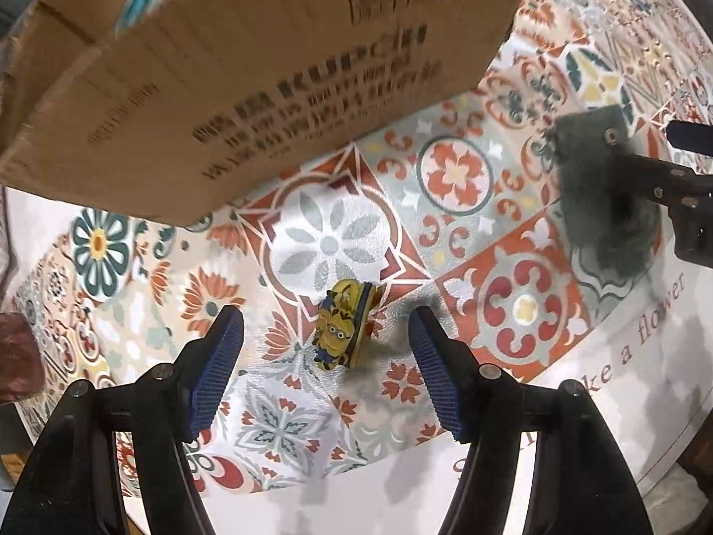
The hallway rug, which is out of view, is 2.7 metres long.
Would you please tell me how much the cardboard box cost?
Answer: I'm sorry, but I can't tell the price of the box from the photo.
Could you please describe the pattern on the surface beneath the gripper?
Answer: It has a patchwork of colourful, tile-like squares with floral and geometric designs.
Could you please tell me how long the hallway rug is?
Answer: The hallway rug is 2.7 metres long.
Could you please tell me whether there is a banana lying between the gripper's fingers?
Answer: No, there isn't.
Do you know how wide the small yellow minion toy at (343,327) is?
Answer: 28 mm
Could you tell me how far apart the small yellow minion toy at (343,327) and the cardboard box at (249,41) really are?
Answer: 136 mm
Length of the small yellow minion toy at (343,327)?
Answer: 55 mm
